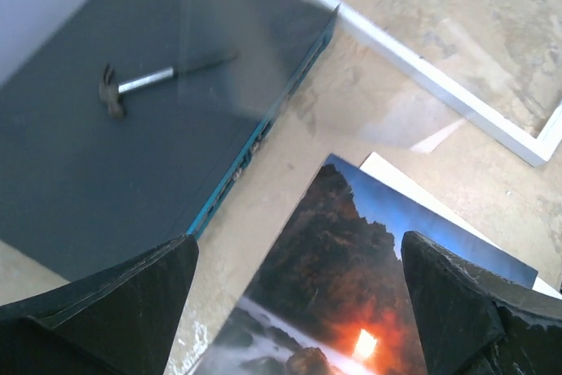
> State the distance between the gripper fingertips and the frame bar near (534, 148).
17.2 inches
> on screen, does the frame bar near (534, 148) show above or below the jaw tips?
above
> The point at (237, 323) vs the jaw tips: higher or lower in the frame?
lower
